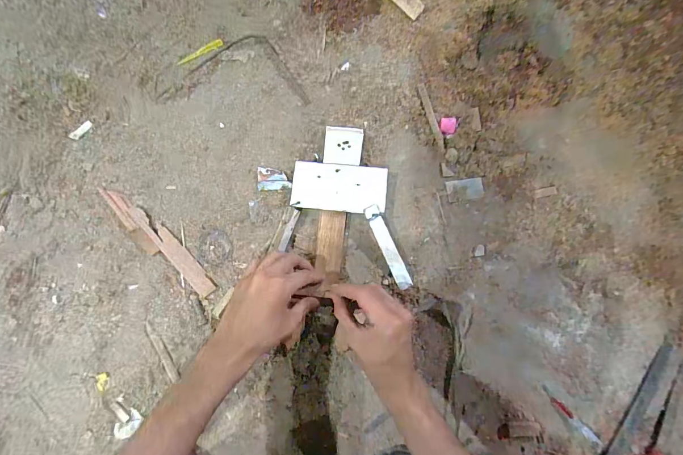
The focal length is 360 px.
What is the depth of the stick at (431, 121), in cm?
52.6
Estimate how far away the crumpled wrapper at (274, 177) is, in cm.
48.3
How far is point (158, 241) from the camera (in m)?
0.46
